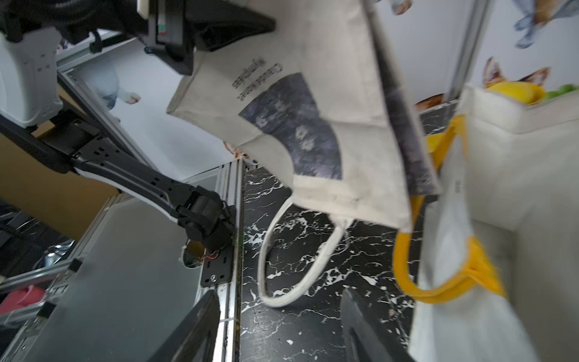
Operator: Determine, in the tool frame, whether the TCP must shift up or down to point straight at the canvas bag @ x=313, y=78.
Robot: up
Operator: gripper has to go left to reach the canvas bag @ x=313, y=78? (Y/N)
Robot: N
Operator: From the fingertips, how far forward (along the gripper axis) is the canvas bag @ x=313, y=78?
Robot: 18.2cm
